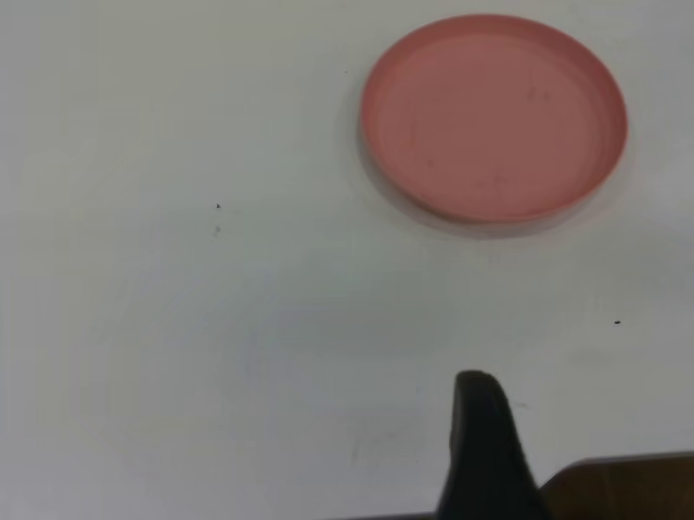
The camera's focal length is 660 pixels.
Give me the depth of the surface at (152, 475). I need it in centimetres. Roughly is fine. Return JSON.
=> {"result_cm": 41}
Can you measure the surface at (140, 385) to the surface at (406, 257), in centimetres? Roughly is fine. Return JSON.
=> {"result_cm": 20}
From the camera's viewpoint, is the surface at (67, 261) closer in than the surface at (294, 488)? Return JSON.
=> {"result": false}
